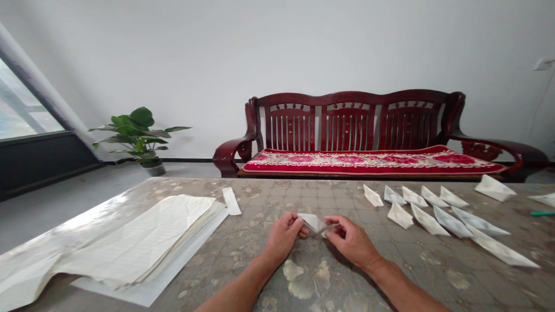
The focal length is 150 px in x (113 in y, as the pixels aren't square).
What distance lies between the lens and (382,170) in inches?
33.10

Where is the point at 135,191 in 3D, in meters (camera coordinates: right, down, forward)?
(-0.566, 0.188, 0.721)

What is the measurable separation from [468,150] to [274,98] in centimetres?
160.3

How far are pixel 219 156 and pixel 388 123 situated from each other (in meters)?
1.35

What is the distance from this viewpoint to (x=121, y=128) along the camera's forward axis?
1.64 meters

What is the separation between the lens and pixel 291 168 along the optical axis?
983 mm

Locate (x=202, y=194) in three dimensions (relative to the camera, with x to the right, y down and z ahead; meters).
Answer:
(-0.271, 0.186, 0.625)

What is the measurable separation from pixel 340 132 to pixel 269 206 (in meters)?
1.09

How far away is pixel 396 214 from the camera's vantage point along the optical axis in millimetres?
403

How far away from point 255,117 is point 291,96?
15.53 inches

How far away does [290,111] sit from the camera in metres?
1.30

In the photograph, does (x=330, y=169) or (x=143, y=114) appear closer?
(x=330, y=169)

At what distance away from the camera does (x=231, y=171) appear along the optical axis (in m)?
1.04

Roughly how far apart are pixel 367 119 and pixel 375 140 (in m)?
0.24

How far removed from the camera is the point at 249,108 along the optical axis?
52.64 inches

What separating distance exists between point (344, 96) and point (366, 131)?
444mm

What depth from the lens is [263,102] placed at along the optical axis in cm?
139.7

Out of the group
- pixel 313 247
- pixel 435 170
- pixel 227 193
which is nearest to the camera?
pixel 313 247

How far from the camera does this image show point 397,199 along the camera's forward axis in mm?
448

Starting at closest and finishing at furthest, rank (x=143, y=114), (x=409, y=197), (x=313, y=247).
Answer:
1. (x=313, y=247)
2. (x=409, y=197)
3. (x=143, y=114)

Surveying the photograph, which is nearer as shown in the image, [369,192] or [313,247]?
[313,247]

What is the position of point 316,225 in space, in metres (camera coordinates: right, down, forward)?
(0.091, 0.212, 0.354)

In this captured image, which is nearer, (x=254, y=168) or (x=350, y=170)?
(x=350, y=170)
